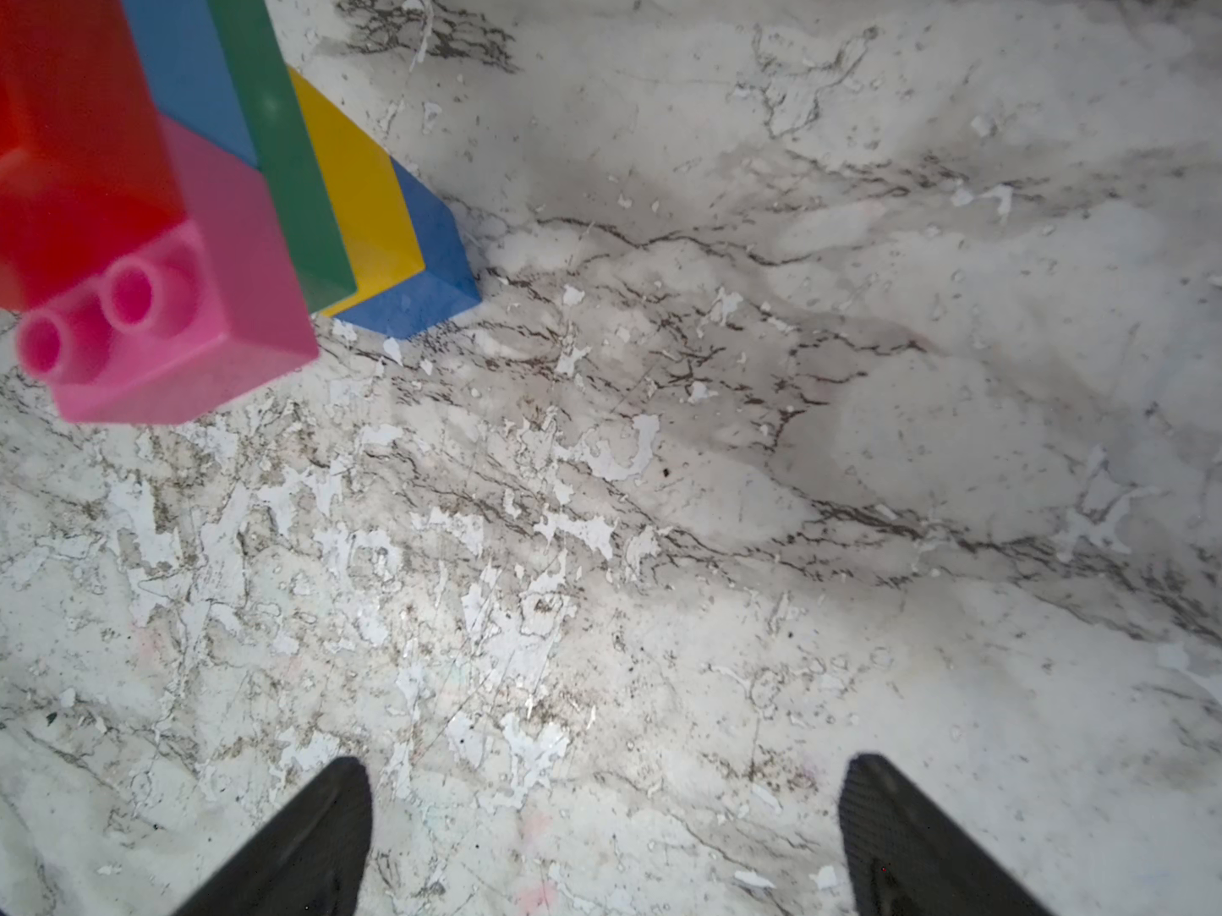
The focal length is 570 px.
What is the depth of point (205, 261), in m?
0.07
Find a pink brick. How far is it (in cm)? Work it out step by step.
Pixel: (183, 327)
Endpoints: (111, 422), (269, 194)
Size in the image = √((269 − 111)² + (422 − 194)²) = 277 px
True size ≈ 3.8 cm
Distance = focal length × true size / size in the image = 570 × 3.8 / 277 = 7.8 cm
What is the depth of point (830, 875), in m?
0.18
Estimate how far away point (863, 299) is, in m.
0.17
